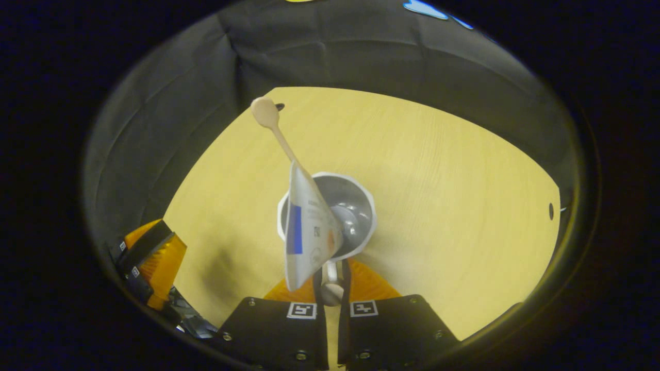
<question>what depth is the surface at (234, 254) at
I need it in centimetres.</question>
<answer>Roughly 23.7 centimetres.</answer>
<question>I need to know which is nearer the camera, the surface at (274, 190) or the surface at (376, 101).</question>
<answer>The surface at (274, 190).</answer>
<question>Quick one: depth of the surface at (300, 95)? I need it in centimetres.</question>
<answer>Roughly 41.0 centimetres.</answer>
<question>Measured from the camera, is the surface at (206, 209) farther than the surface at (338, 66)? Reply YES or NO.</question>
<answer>NO.</answer>
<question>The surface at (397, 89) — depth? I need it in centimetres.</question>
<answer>Roughly 33.6 centimetres.</answer>
